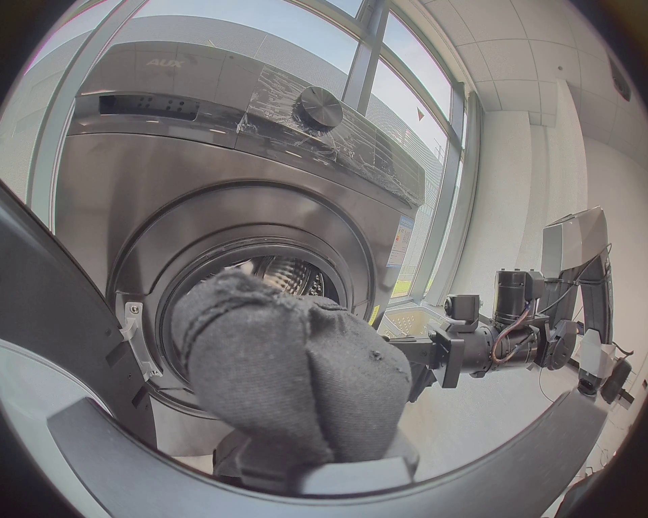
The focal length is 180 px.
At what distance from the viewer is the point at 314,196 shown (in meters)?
0.220

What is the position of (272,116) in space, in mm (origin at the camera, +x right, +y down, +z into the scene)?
(-55, -151, 149)

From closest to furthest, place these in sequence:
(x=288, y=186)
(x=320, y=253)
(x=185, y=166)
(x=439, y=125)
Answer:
(x=185, y=166)
(x=288, y=186)
(x=320, y=253)
(x=439, y=125)

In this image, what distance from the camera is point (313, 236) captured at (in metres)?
0.249

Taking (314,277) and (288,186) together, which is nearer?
(288,186)

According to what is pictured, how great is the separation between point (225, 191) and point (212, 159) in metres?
0.037

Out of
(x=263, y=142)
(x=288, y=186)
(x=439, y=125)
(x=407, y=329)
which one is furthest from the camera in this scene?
(x=439, y=125)

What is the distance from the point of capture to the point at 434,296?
1863mm

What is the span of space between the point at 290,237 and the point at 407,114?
162.3 cm

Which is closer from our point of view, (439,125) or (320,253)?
(320,253)

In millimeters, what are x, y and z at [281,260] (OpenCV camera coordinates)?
(-62, 2, 251)

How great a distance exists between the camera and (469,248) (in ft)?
5.614

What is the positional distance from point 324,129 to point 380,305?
0.364 meters

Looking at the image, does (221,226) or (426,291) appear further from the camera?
(426,291)

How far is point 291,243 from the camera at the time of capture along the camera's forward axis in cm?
22.8

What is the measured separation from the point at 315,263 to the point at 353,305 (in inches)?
5.88

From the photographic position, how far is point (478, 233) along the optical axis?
1629mm

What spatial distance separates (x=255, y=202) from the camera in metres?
0.188

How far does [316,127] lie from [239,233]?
0.155m

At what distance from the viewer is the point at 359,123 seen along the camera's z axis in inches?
8.59

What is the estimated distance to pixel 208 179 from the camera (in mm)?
147

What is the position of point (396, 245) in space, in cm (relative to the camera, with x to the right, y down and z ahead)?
(15.2, -2.9, 35.1)

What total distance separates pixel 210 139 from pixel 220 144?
0.011 m
